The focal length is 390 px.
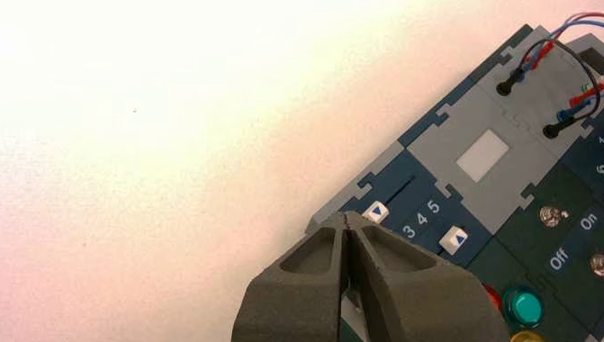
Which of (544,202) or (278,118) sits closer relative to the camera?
(544,202)

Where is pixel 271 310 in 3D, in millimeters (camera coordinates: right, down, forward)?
(-6, 26, 75)

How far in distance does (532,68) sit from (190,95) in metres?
0.34

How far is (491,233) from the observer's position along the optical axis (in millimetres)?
308

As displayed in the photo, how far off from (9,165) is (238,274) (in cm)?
24.5

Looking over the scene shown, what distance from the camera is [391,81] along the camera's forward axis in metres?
0.45

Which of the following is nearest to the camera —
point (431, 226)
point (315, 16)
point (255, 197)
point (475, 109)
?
point (431, 226)

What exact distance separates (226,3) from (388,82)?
21.4 centimetres

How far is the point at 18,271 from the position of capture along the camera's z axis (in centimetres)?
35.7

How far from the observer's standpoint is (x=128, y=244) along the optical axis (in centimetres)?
37.0

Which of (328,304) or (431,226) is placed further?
(431,226)

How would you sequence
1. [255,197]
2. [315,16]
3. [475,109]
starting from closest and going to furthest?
[475,109]
[255,197]
[315,16]

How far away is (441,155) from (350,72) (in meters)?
0.17

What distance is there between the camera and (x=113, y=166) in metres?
0.39

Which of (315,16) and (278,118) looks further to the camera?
(315,16)

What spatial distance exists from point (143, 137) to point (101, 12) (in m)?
0.17

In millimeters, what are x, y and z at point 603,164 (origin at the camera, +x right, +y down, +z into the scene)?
(270, -6, 334)

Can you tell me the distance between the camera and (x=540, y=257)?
0.30 metres

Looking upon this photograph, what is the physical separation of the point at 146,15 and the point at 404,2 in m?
0.31

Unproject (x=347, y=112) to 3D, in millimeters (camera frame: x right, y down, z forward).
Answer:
(50, -65, 429)

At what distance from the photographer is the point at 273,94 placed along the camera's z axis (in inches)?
16.85

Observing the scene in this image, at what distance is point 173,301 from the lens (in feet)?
1.17

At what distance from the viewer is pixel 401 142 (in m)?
0.33
